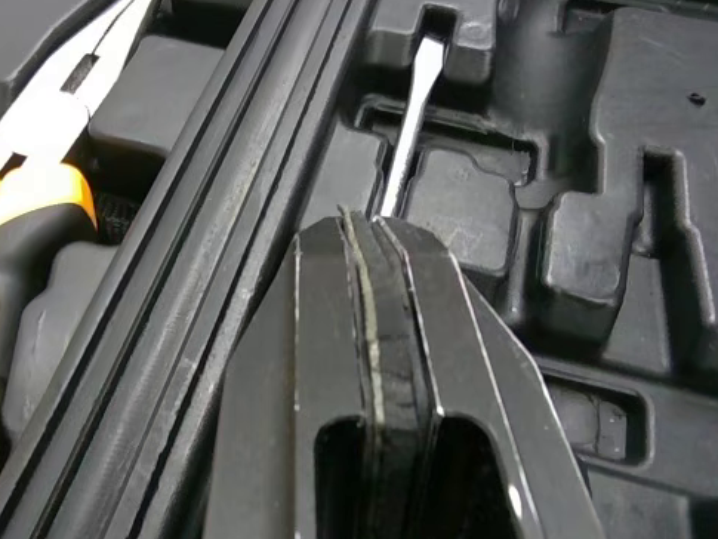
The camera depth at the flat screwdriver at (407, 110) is 12.7 cm.
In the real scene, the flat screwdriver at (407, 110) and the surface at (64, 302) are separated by 7.9 cm, point to point.
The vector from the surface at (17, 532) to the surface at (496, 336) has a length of 6.4 cm.
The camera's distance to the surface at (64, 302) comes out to 9.0 cm.
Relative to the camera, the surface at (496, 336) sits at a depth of 6.5 cm.
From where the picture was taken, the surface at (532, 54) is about 14.4 cm away.
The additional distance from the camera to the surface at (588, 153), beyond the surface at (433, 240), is 4.4 cm.
